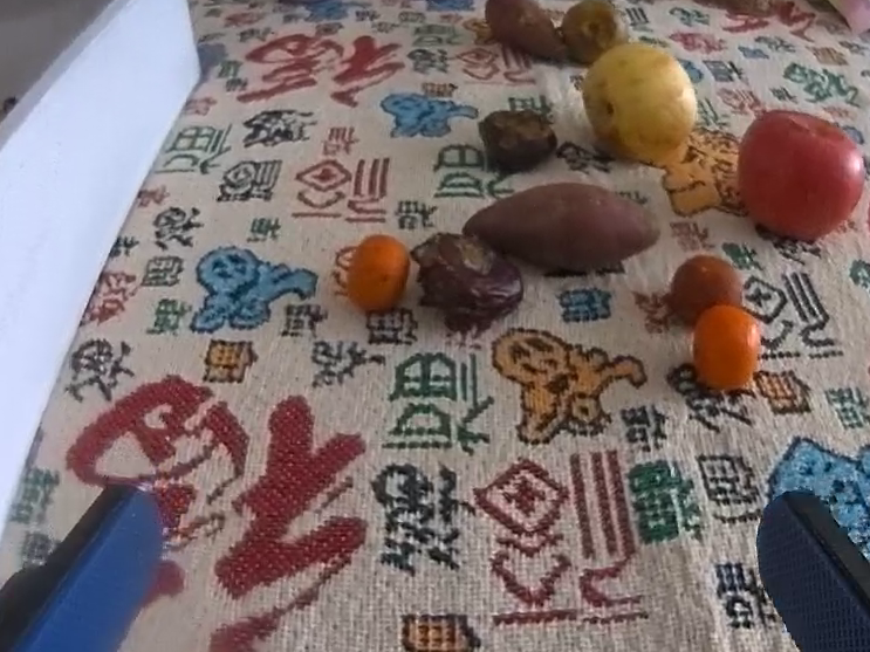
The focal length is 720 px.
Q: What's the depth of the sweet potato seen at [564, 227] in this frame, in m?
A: 0.312 m
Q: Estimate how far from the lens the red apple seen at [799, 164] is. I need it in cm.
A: 32.2 cm
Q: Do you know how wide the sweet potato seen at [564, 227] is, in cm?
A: 3.9 cm
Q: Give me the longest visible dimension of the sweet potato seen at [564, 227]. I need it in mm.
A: 88 mm
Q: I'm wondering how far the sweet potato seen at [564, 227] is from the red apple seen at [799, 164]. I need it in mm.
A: 125 mm
